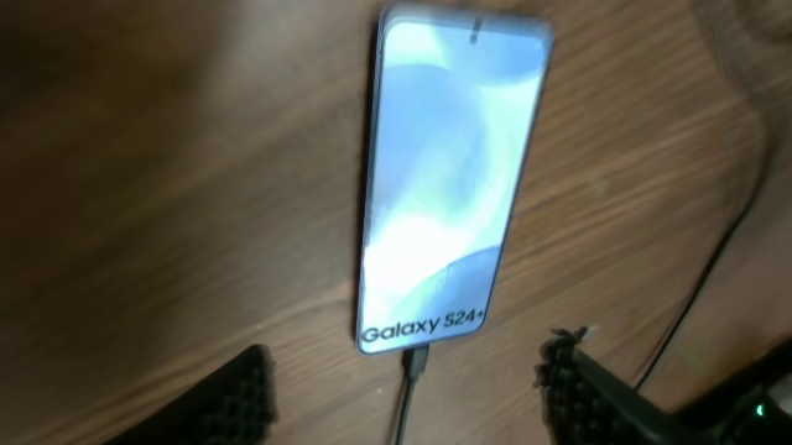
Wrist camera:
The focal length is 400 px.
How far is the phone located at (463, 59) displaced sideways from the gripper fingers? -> 2.6 cm right
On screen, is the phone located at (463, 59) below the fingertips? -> no
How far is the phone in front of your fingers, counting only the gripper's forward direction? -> approximately 9.6 cm
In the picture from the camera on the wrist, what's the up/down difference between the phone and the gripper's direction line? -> 6.1 cm up
